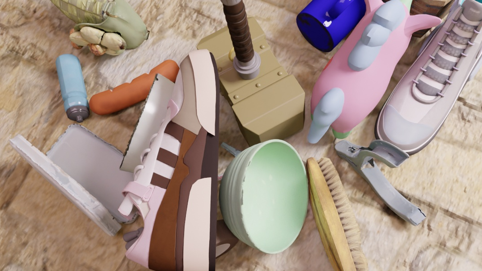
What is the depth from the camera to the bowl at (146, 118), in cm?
62.0
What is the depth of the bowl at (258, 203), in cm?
56.6
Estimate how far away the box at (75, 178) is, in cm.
62.9
